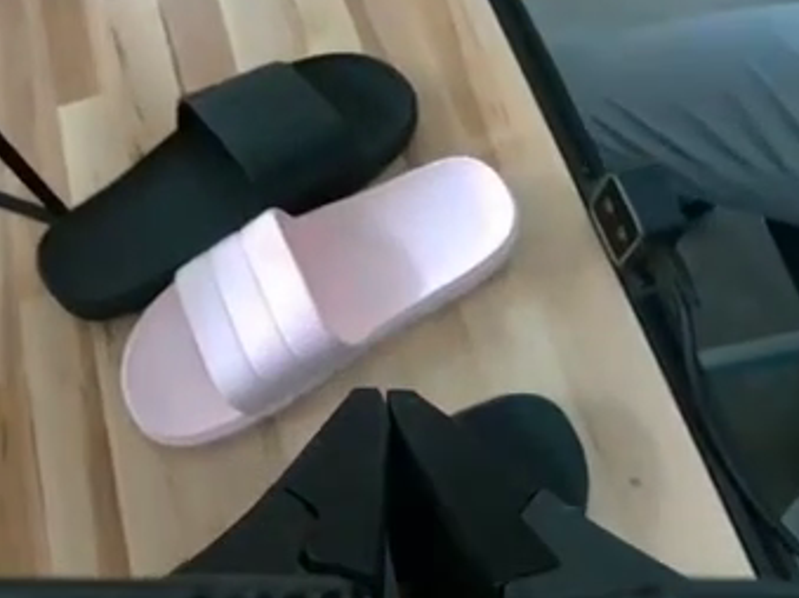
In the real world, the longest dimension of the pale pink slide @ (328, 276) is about 250 mm.
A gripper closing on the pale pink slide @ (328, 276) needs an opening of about 93 mm.
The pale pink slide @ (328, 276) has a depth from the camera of 455 mm.
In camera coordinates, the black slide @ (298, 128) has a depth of 451 mm.
